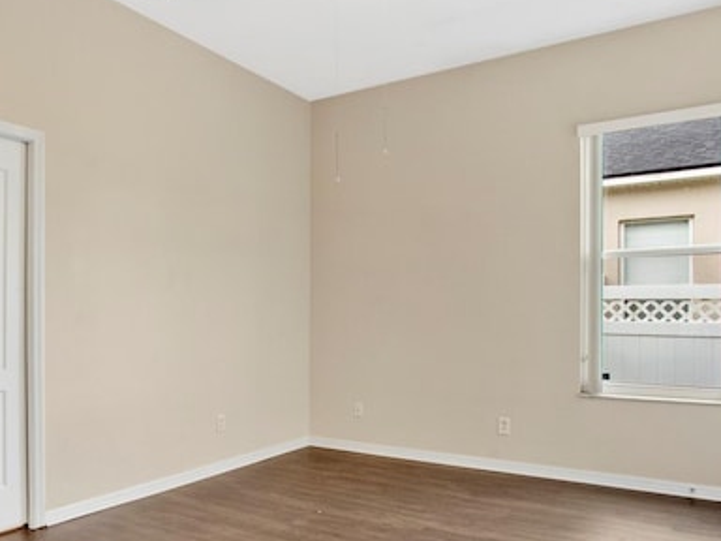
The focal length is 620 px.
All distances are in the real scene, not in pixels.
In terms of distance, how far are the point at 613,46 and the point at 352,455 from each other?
3.60 m

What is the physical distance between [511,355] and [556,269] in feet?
2.32

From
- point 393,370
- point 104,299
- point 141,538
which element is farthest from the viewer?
point 393,370

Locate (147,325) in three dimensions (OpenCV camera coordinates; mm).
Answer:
(-1415, 367, 3982)

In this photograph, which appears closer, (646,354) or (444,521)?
(444,521)

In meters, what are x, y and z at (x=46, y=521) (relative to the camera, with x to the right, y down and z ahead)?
(-1.76, 1.40, 3.23)

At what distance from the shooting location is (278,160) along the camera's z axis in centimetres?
540

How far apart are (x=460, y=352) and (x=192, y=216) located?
2.30m

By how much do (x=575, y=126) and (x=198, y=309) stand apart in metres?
2.98

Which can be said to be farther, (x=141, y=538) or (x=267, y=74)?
(x=267, y=74)

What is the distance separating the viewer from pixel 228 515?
353 cm

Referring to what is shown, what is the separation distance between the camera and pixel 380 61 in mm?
4956

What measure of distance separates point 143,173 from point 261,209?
1300mm

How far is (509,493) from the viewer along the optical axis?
13.7 feet

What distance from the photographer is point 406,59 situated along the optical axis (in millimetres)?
4937

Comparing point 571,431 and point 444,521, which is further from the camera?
point 571,431

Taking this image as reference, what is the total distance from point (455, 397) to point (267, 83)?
2994mm

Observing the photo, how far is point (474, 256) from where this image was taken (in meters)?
4.98

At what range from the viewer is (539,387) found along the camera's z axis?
15.4 feet

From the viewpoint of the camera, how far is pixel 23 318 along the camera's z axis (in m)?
3.29

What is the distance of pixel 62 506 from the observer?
3341mm

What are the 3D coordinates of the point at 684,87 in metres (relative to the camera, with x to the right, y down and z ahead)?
(2.05, -1.16, 4.40)

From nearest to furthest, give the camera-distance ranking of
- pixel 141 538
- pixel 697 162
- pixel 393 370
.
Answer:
pixel 141 538 < pixel 697 162 < pixel 393 370
